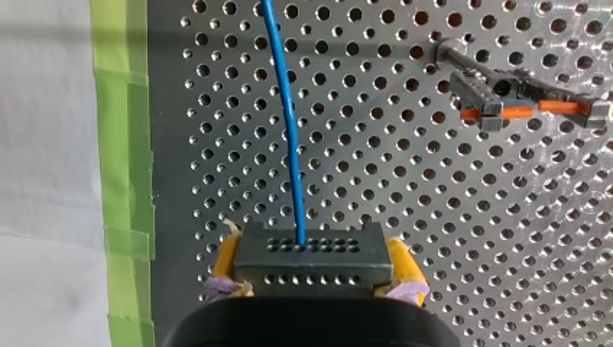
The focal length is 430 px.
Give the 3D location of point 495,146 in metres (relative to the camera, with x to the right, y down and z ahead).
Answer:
(0.126, -0.026, 0.295)

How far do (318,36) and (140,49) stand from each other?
12.3cm

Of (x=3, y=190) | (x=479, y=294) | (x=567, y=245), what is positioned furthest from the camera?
(x=3, y=190)

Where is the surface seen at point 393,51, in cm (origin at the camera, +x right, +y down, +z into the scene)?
(5.4, -8.6, 27.7)

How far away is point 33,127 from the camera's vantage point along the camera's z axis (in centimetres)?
33.9

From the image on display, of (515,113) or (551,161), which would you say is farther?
(551,161)

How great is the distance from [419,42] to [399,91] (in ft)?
0.11

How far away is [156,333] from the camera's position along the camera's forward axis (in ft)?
1.30

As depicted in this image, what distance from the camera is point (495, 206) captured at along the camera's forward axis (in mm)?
307

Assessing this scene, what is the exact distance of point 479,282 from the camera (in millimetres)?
332

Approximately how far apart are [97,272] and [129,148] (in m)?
0.13

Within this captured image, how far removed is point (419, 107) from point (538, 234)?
130 millimetres

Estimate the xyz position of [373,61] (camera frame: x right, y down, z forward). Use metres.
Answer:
(0.042, -0.080, 0.281)

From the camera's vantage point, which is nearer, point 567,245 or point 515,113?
point 515,113

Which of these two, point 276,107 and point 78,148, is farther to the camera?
point 78,148

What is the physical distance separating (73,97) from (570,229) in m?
0.37

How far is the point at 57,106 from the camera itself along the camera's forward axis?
32.8cm

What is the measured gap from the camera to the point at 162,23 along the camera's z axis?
0.953 ft

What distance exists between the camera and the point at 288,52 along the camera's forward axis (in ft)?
0.94

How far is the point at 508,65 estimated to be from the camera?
0.890 ft

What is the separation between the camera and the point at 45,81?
1.057 feet

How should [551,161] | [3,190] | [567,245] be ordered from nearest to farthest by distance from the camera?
[551,161] < [567,245] < [3,190]

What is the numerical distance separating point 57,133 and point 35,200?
0.225ft
